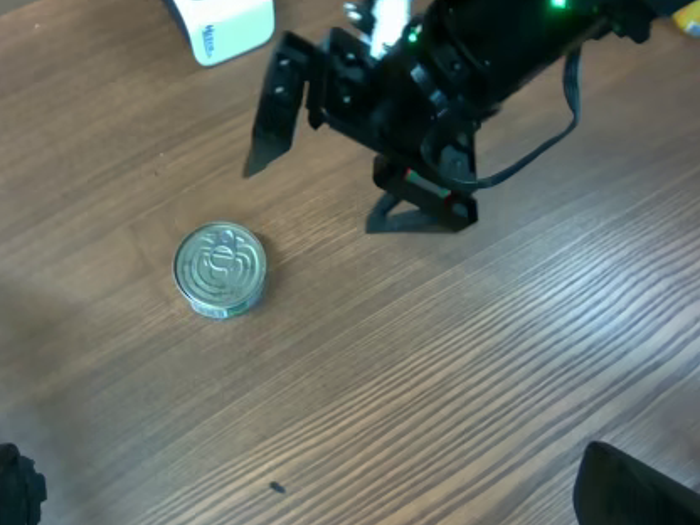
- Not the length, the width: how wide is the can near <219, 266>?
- 7.3 centimetres.
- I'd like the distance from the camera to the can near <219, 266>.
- 44.3 centimetres.
